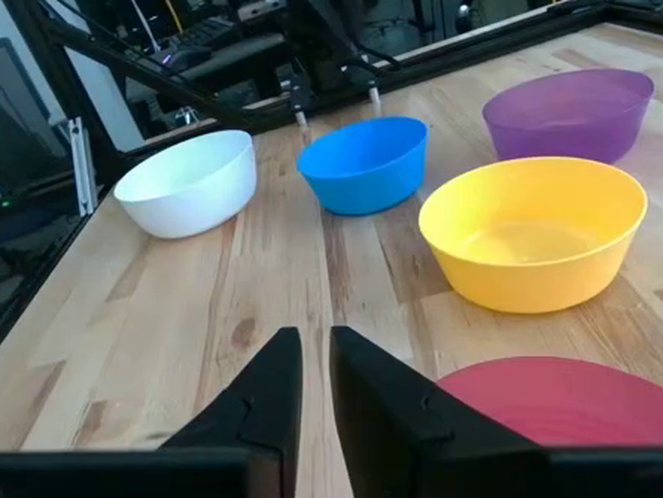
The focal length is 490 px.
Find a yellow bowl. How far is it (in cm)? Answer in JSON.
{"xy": [528, 222], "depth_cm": 34.0}
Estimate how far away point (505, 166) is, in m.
0.33
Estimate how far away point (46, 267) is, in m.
0.56
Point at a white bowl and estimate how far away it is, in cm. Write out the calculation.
Position in the image: (197, 194)
Edge pixels: (131, 216), (254, 155)
Span in pixels = sqrt((254 - 131)**2 + (216 - 155)**2) = 137 px
Real span ~ 14.3 cm
Distance from the camera = focal length * real span / span in pixels = 490 * 14.3 / 137 = 51.1 cm
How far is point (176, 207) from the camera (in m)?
0.48
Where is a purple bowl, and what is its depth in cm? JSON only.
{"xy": [535, 131], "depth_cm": 37.0}
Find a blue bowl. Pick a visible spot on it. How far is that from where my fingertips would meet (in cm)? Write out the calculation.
Where the fingertips would meet: at (326, 345), depth ~ 10.9 cm
Blue bowl: at (343, 154), depth ~ 48.2 cm
Ahead = object depth - fingertip depth = 48.2 - 10.9 = 37.3 cm
Right of the fingertips ~ 5.3 cm
Down from the fingertips ~ -12.5 cm
Total distance = sqrt(ahead**2 + right**2 + down**2) = sqrt(37.3**2 + 5.3**2 + (-12.5)**2) = 39.7 cm
